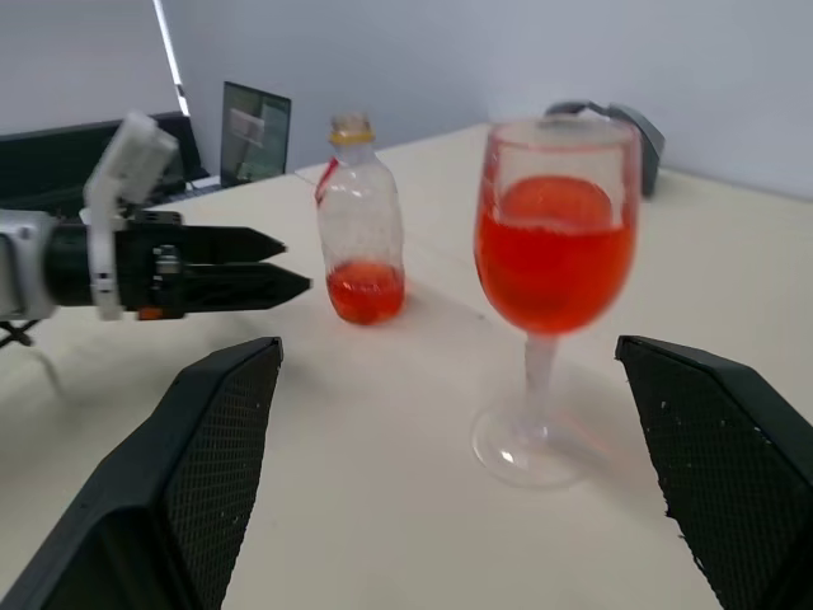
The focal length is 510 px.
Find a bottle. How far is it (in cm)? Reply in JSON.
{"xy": [357, 193], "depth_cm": 33.2}
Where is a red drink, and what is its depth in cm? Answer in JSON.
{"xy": [551, 254], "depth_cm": 18.6}
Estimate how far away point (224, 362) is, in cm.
8.1
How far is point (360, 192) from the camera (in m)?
0.332
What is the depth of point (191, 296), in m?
0.282
